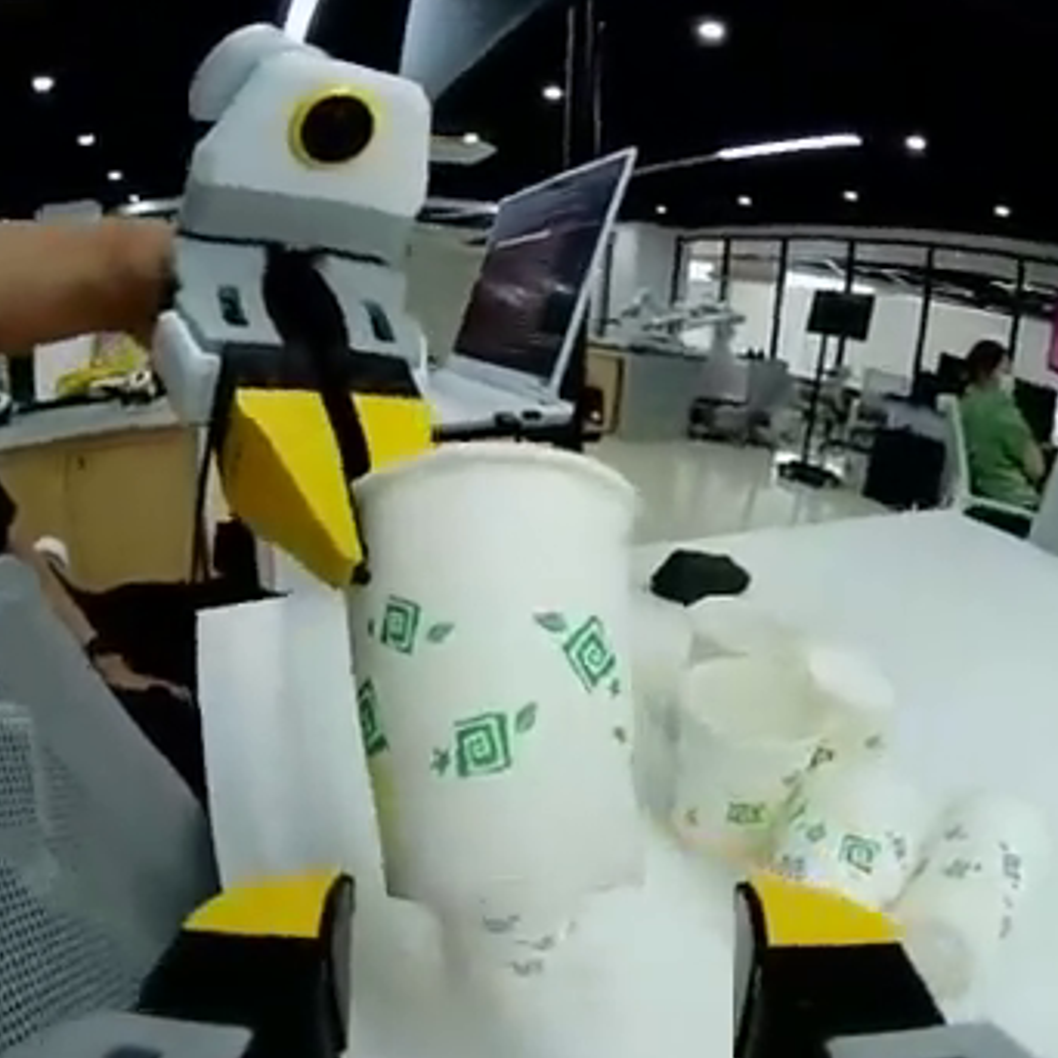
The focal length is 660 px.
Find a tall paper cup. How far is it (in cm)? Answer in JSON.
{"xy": [490, 617], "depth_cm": 11.5}
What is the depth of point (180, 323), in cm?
14.2
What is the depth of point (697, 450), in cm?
475.8
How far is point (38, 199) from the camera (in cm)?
372.6
